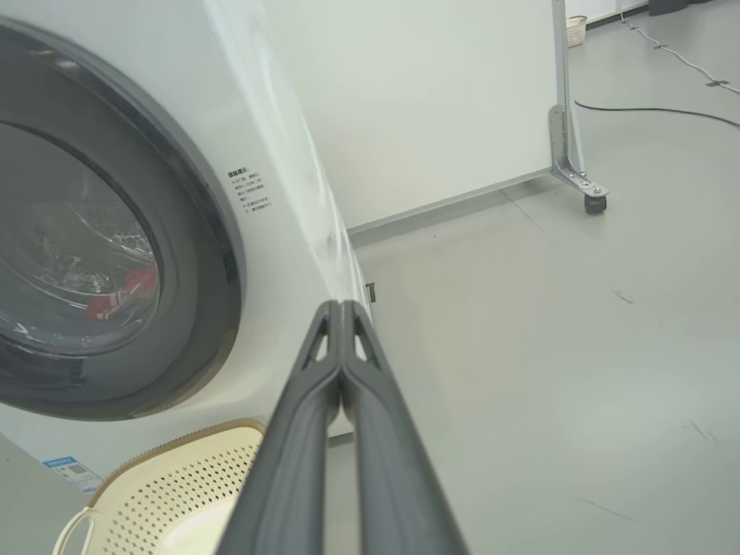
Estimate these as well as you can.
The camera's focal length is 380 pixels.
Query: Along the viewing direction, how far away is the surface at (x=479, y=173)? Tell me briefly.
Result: The surface at (x=479, y=173) appears at a camera distance of 37.9 inches.
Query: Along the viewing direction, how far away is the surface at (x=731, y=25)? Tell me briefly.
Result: The surface at (x=731, y=25) appears at a camera distance of 64.7 inches.
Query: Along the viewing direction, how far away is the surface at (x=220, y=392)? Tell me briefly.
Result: The surface at (x=220, y=392) appears at a camera distance of 18.8 inches.
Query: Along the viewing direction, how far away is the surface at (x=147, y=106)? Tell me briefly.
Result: The surface at (x=147, y=106) appears at a camera distance of 10.7 inches.
